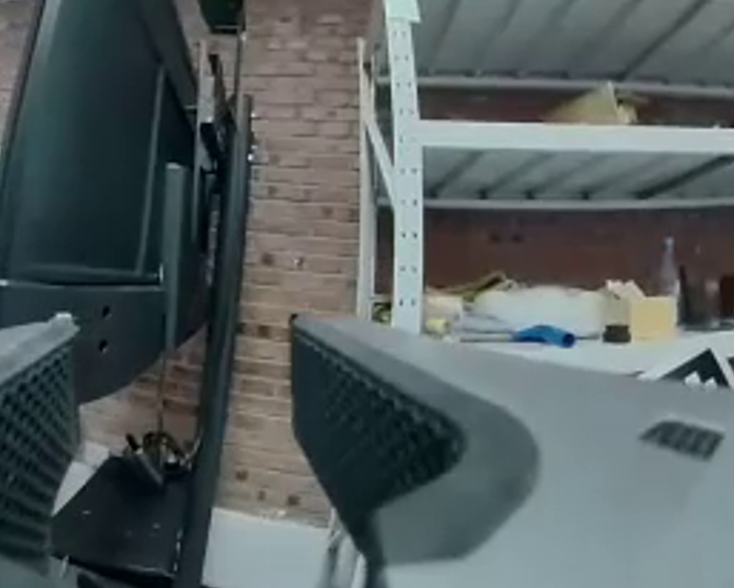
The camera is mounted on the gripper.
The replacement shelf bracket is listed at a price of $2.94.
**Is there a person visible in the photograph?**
No, there is not.

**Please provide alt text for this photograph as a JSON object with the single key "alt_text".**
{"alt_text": "View past gripper jaws with textured inner faces towards a brick wall, with a dark screen on the left and white metal shelving holding assorted items on the right."}

**Depth of the brick wall @ (307, 244) from the viewer in m?**
1.47

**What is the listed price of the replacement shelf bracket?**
$2.94

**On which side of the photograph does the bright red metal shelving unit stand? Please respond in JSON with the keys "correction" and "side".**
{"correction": "The metal shelving unit is white, not bright red.", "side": "right"}

